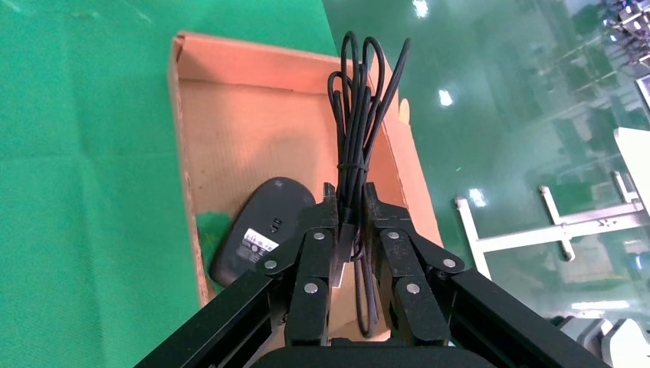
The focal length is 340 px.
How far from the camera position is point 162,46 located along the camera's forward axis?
29.8cm
